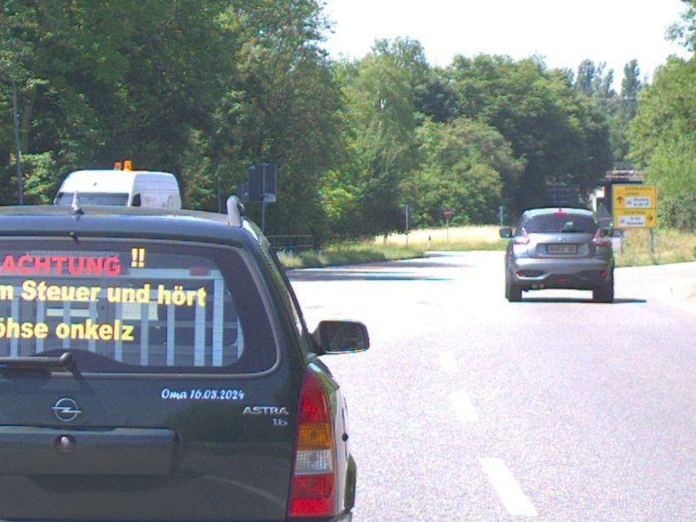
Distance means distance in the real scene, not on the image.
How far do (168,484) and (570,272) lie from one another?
3931 centimetres

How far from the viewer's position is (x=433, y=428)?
18828mm

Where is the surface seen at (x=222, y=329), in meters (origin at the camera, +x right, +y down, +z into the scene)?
(-0.38, 0.21, 8.85)

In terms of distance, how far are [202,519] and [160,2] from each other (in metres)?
71.6

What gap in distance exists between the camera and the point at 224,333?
8685 millimetres

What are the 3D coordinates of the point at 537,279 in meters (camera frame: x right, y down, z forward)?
(3.07, 0.30, 47.29)

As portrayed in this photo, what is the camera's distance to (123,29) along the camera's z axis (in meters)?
79.0

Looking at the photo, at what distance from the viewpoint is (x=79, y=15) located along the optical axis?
242 ft

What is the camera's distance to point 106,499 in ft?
26.6

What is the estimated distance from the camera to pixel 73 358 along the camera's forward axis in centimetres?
855

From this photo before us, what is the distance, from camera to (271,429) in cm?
811

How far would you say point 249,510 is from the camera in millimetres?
8058

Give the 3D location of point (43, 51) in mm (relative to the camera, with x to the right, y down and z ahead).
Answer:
(-7882, -5386, 75210)

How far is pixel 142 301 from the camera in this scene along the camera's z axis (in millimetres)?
8469

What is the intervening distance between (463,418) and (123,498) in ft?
39.0
